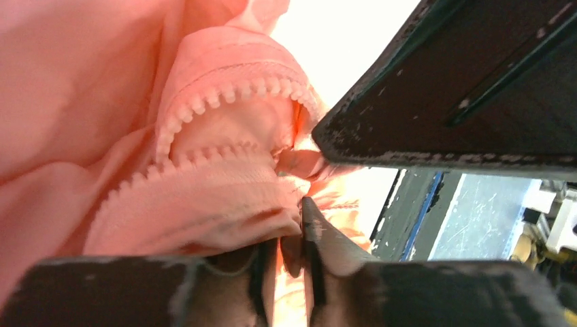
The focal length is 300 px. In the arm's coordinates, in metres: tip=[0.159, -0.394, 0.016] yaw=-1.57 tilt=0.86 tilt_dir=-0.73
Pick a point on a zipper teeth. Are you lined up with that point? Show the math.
Zipper teeth: pixel (275, 86)
Where the gripper would land, going straight down: (285, 199)
Gap right in the image ≈ -0.036 m
Gap up in the image ≈ 0.057 m
Image right, in the arm's axes = (cos(yaw), sin(yaw)) = (cos(-1.57), sin(-1.57)) = (0.001, -1.000)
Image up, in the arm's axes = (-sin(yaw), cos(yaw)) = (1.000, 0.001)
Move = gap right · image right + gap up · image up = -0.036 · (0.001, -1.000) + 0.057 · (1.000, 0.001) = (0.057, 0.036) m
New position = tip + move = (0.159, -0.394) + (0.057, 0.036) = (0.216, -0.358) m
Length of the move = √(0.057² + 0.036²) = 0.067 m
Lined up (within 0.02 m)? 0.067 ≥ 0.02, so no
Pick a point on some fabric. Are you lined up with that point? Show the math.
Fabric: pixel (105, 102)
Where the gripper would land, going straight down: (285, 199)
Gap right in the image ≈ -0.073 m
Gap up in the image ≈ 0.053 m
Image right, in the arm's axes = (cos(yaw), sin(yaw)) = (cos(-1.57), sin(-1.57)) = (0.001, -1.000)
Image up, in the arm's axes = (-sin(yaw), cos(yaw)) = (1.000, 0.001)
Move = gap right · image right + gap up · image up = -0.073 · (0.001, -1.000) + 0.053 · (1.000, 0.001) = (0.053, 0.073) m
New position = tip + move = (0.159, -0.394) + (0.053, 0.073) = (0.212, -0.321) m
Length of the move = √(0.053² + 0.073²) = 0.090 m
Lined up (within 0.02 m)? 0.090 ≥ 0.02, so no
